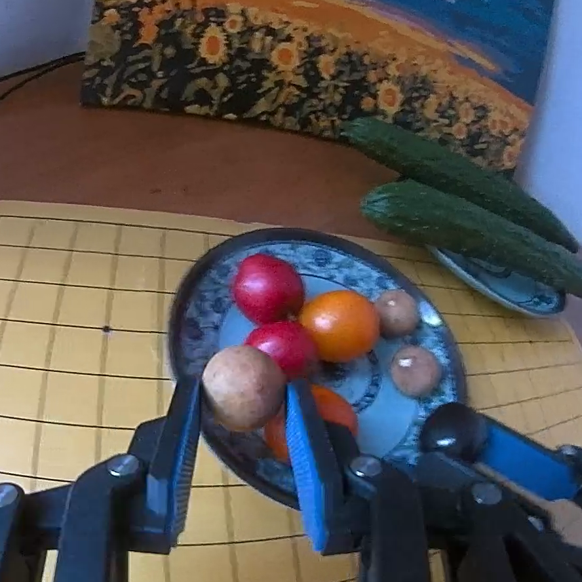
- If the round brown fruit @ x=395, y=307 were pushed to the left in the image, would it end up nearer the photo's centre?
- Yes
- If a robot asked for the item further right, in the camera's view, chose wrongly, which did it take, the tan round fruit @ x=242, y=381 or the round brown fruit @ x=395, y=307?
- The tan round fruit
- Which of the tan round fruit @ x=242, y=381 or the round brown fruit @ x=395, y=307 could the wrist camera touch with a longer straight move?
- The round brown fruit
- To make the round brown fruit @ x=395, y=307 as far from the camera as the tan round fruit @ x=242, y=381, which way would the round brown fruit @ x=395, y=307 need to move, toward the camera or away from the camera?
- Toward the camera
